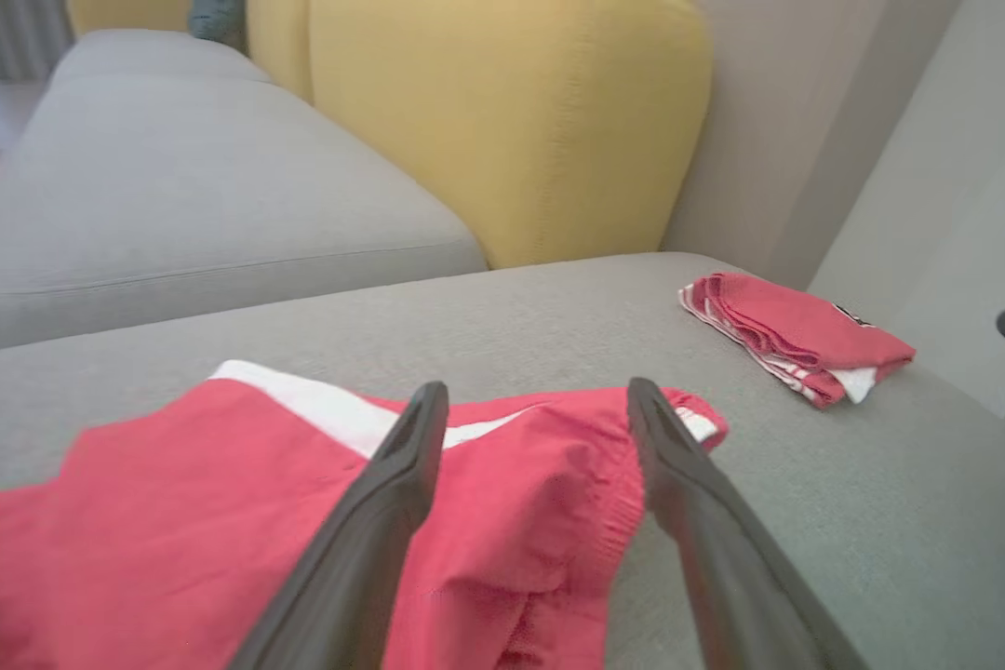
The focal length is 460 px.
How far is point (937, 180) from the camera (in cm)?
69.5
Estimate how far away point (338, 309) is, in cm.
36.4
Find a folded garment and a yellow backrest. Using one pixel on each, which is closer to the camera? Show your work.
Folded garment: pixel (796, 329), depth ≈ 41.6 cm
Yellow backrest: pixel (516, 122), depth ≈ 60.7 cm
Compare the depths: 41.6 < 60.7
Closer: folded garment
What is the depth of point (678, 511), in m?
0.077
